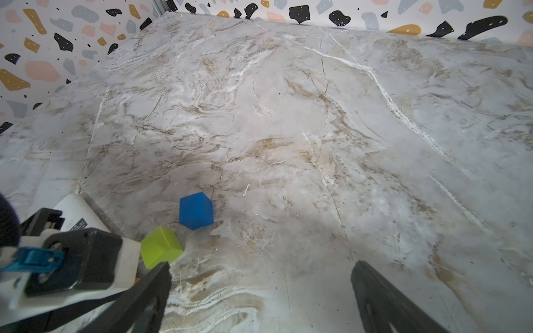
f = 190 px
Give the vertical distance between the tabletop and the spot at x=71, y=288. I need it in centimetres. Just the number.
12.3
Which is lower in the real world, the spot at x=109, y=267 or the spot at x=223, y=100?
spot at x=223, y=100
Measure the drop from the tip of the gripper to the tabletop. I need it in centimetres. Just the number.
11.9
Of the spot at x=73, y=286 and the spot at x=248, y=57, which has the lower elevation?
spot at x=248, y=57
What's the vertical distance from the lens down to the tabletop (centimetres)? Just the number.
22.4
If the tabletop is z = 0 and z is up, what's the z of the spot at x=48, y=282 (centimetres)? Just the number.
12.3
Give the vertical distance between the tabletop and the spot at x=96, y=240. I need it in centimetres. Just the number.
12.2
